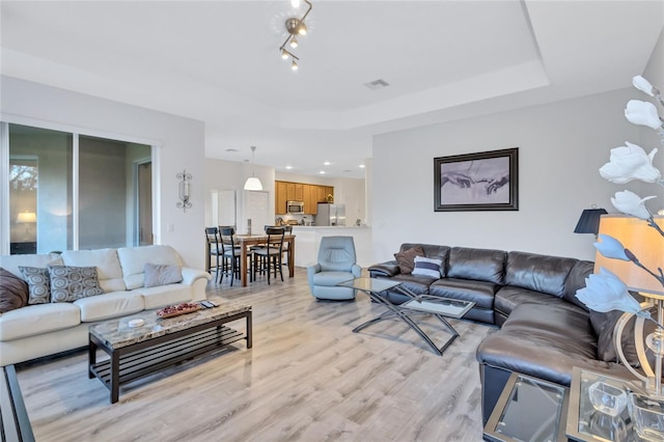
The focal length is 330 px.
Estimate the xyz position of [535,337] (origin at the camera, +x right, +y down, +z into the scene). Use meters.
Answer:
(1.35, 0.77, 2.16)

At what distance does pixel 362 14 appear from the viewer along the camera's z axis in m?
2.73

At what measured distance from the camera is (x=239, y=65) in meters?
3.66

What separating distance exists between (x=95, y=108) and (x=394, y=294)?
4.35 meters

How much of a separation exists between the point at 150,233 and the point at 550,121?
5.48 meters

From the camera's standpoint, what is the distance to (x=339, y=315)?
13.4 feet

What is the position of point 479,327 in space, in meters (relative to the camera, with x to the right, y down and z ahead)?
(1.67, 1.20, 3.68)

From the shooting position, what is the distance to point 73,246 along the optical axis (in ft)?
12.6

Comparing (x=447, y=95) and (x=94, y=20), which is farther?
(x=447, y=95)

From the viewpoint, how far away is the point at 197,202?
4926 mm

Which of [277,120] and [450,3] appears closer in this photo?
[450,3]

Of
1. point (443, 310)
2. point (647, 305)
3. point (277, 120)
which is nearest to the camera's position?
point (647, 305)

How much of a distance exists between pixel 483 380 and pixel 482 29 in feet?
9.53

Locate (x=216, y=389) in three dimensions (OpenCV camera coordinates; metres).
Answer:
(-0.85, 1.24, 2.39)

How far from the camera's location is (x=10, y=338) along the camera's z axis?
257 cm

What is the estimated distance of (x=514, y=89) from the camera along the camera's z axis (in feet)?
12.3

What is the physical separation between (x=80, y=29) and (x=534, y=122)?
16.7 feet

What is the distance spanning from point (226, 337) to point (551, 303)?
319cm

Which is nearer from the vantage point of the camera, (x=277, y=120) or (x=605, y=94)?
(x=605, y=94)

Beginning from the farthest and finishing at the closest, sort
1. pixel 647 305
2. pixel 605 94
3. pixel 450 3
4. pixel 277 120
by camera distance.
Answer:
pixel 277 120 > pixel 605 94 > pixel 450 3 > pixel 647 305

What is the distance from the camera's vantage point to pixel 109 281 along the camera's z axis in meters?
3.61

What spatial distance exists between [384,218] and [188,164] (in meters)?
3.25

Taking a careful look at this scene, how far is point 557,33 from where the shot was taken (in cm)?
253
